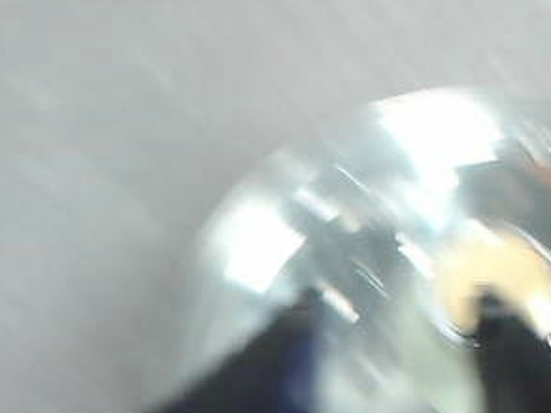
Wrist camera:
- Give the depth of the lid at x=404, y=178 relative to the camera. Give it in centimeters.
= 37.6
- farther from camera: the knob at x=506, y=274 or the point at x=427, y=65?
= point at x=427, y=65
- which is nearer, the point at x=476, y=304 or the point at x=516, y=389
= point at x=516, y=389
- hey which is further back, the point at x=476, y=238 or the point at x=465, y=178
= point at x=465, y=178
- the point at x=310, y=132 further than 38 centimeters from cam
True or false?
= true
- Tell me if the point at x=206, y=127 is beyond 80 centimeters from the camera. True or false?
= false
